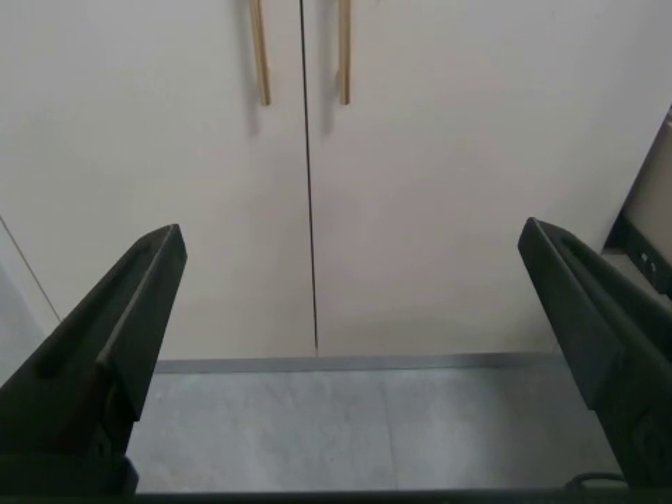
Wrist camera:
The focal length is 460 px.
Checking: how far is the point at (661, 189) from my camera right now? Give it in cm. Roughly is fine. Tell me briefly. Somewhere near 56 centimetres.
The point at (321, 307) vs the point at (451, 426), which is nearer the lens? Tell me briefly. Should be the point at (321, 307).
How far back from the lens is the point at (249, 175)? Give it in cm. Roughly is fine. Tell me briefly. About 55 centimetres from the camera.
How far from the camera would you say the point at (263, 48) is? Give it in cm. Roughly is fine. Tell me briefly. Close to 44 centimetres.
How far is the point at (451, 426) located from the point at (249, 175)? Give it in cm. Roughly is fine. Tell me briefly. Just about 58 centimetres.
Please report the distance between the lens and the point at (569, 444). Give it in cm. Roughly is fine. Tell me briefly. Somewhere near 80 centimetres.
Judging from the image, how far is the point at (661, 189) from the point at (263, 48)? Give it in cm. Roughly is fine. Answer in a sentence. They're about 50 centimetres apart.
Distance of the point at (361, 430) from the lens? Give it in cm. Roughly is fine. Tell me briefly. Looks like 82 centimetres.
